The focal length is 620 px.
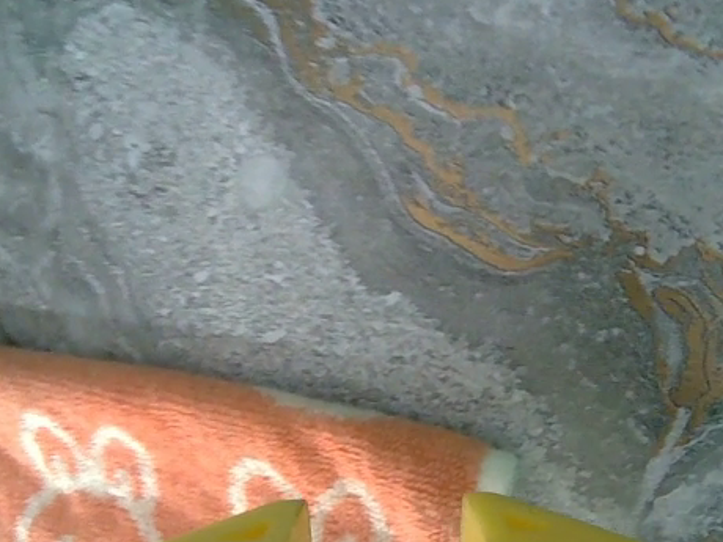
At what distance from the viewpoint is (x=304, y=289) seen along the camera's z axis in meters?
0.135

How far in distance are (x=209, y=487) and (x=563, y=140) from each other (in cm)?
10.7

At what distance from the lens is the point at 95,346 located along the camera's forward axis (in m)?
0.157

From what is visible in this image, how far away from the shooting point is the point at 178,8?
0.468 ft

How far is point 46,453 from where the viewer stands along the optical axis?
15.9 cm

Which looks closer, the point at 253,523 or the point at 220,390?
the point at 253,523

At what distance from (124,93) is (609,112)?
4.30 inches

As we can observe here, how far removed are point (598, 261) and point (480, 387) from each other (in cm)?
3.4

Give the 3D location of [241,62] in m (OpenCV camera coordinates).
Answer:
(-0.026, -0.046, 0.138)

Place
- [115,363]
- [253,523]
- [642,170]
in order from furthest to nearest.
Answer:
[115,363]
[642,170]
[253,523]

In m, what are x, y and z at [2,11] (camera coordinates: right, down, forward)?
(-0.092, -0.067, 0.161)

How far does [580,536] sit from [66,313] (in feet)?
0.447

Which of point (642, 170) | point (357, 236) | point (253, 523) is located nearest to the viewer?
point (253, 523)

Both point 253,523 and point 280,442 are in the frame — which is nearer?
point 253,523

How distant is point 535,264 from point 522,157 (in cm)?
2.1

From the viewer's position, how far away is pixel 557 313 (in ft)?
0.381

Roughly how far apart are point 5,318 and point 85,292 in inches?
1.16

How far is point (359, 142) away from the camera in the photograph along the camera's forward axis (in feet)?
0.422

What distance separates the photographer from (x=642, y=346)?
4.37 inches

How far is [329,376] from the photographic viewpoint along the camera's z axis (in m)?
0.134

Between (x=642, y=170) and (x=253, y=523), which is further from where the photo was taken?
(x=642, y=170)

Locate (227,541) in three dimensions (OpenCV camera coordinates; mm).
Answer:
(-17, 34, 75)

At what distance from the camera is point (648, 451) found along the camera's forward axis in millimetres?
111
